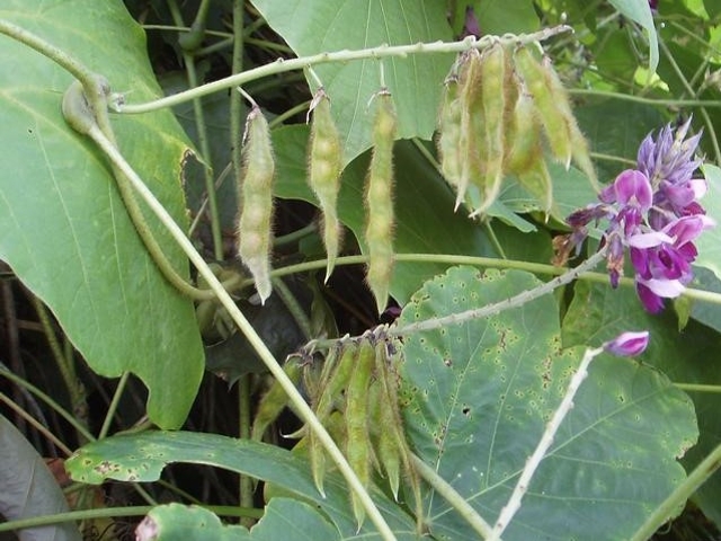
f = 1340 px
The breadth of the flower cluster at (x=650, y=216) is about 4.3 cm.
Physically, out of the hairy vine stem at (x=339, y=55) and the flower cluster at (x=650, y=216), the larger is the hairy vine stem.
The breadth of the fuzzy brown pod at (x=256, y=203) is about 0.9 cm.
The physical width of the hairy seed pod at (x=381, y=201) comes out to 0.8 cm.
